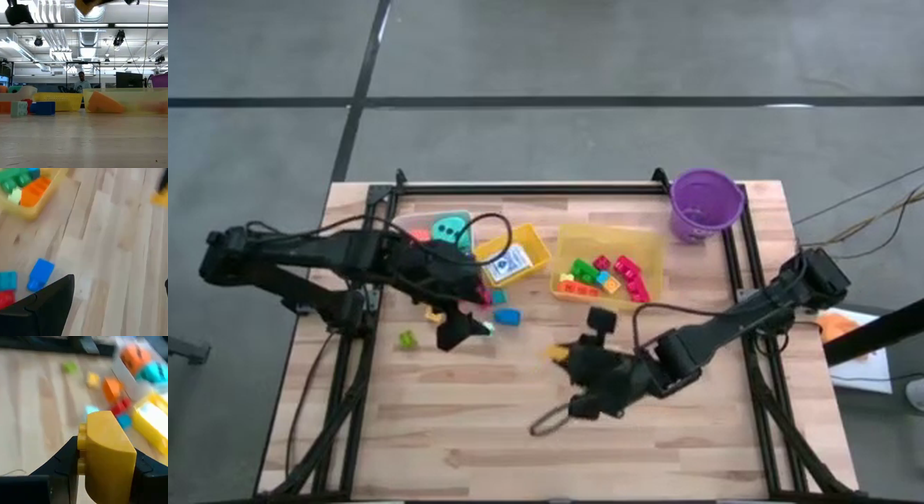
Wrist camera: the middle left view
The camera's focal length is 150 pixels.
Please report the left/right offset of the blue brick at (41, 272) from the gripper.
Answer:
left 128 mm
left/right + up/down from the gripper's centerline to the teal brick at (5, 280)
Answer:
left 186 mm; down 78 mm
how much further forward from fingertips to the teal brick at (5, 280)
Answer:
131 mm
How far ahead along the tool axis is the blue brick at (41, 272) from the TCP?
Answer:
149 mm
